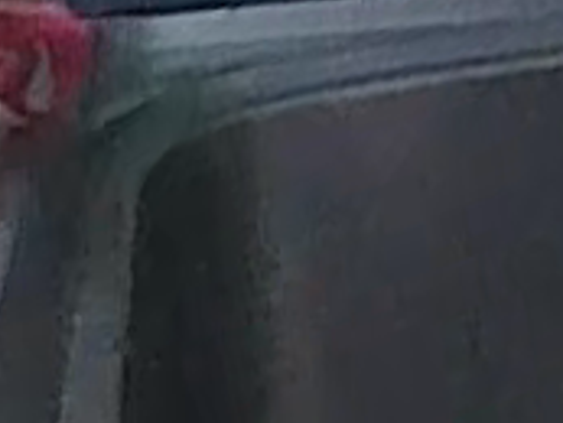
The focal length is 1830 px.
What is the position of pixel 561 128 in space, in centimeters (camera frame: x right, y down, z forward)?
(8.2, -2.4, 53.8)

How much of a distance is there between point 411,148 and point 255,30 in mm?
59

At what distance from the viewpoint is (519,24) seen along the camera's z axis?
541 millimetres

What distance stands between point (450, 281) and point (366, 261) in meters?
0.028

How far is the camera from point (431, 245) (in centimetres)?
54.3

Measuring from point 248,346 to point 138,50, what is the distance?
0.092 meters

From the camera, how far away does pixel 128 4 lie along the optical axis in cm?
53.7

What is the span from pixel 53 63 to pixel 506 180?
16.6 cm

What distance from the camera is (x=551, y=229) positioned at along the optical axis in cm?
54.7

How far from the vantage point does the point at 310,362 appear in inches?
21.46

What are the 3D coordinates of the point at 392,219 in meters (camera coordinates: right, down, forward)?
(0.032, 0.002, 0.535)

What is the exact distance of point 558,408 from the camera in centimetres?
56.4

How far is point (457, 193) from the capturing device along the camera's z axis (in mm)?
540

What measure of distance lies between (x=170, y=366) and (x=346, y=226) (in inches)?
2.55

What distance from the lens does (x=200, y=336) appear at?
530 millimetres

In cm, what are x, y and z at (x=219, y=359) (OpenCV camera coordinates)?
(-1.8, 4.3, 53.6)

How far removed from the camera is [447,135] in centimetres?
53.1

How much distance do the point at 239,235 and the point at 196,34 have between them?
6.4 cm
